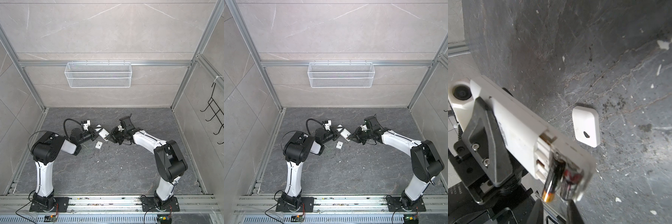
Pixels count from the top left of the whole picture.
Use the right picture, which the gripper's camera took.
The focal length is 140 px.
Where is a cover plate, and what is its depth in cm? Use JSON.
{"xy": [586, 124], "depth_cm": 19.0}
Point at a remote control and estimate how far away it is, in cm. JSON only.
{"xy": [519, 130], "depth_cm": 9.4}
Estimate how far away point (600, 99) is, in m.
0.17
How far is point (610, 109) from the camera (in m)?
0.17
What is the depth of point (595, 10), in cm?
13.2
